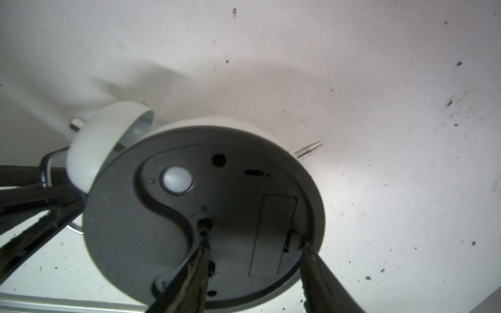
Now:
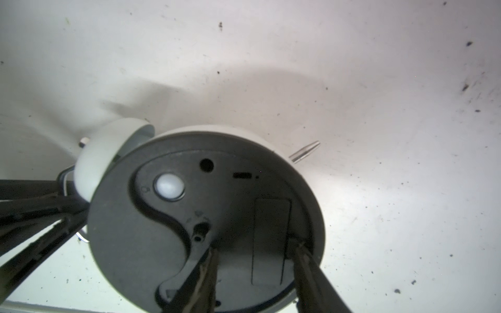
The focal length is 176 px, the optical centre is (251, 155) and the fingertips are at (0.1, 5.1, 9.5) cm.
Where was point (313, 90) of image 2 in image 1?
[319, 90]
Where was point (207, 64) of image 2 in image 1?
[216, 51]
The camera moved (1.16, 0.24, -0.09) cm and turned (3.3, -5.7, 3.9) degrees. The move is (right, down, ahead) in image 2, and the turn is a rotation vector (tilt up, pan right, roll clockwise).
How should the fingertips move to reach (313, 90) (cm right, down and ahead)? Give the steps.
In image 1: (319, 90)
Lens distortion: small
Corrected for the turn = (319, 90) rotated by (-3.3, 5.7, -3.9) degrees = (334, 94)
Shift in x = 334 − 313 = 21 px
Pixels from centre = 334 − 251 = 83 px
Depth = (focal length × move right − pixels from centre × move ahead) / shift = (176 × 1.16 − 83 × (-0.09)) / 21 = (204.16 − (-7.47)) / 21 = 211.63 / 21 = 10.1 cm
Right of the camera ≈ 3.5 cm
Down from the camera ≈ -3.4 cm
Offset = (right, down, depth) − fingertips = (3.5, -3.4, 10.1) − (0.1, 5.1, 9.5) = (3.4, -8.5, 0.6) cm
Would the fingertips close on that exact spot? no
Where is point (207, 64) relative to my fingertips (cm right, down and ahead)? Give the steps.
In image 1: (216, 51)
Lens distortion: small
Corrected for the turn = (216, 51) rotated by (-3.3, 5.7, -3.9) degrees = (228, 68)
Shift in x = 228 − 207 = 21 px
Pixels from centre = 228 − 251 = -23 px
Depth = (focal length × move right − pixels from centre × move ahead) / shift = (176 × 1.16 − (-23) × (-0.09)) / 21 = (204.16 − 2.07) / 21 = 202.09 / 21 = 9.6 cm
Right of the camera ≈ -2.4 cm
Down from the camera ≈ -4.6 cm
Offset = (right, down, depth) − fingertips = (-2.4, -4.6, 9.6) − (0.1, 5.1, 9.5) = (-2.5, -9.7, 0.1) cm
Would the fingertips close on that exact spot? no
